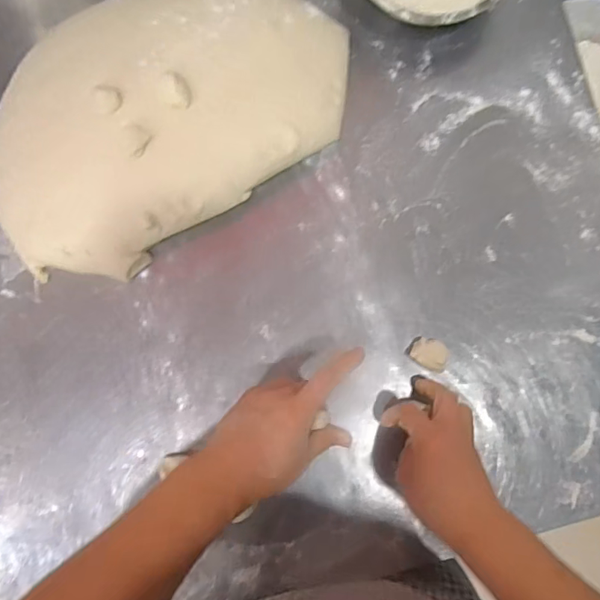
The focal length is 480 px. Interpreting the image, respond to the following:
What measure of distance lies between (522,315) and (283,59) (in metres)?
0.351

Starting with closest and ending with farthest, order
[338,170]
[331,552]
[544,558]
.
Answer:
[544,558] < [331,552] < [338,170]

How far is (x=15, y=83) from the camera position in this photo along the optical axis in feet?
1.642

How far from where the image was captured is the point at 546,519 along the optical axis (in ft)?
1.511

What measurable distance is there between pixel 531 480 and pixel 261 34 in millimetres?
518

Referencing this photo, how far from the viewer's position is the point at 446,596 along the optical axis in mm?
464

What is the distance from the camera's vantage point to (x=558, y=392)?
48.1cm

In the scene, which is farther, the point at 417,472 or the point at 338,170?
the point at 338,170

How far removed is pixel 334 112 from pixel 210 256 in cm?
19.1

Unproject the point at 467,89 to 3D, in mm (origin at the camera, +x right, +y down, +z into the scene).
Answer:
(182, -227, 537)

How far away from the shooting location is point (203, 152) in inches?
18.39

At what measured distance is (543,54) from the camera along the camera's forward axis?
0.537 metres

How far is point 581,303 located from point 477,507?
253 mm

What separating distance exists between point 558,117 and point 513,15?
12.2cm

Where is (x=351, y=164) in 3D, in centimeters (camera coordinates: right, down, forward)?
(5.5, -14.1, 51.7)

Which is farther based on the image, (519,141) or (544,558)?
(519,141)

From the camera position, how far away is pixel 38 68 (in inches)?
19.43

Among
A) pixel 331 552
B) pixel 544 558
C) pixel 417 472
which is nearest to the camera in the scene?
pixel 544 558

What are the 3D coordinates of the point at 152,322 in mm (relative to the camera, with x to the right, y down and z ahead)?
(-152, 24, 492)

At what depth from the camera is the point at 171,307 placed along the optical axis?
19.44 inches

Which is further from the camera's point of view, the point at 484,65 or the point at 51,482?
the point at 484,65

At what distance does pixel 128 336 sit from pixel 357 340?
0.235 metres

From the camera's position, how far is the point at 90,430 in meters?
0.475
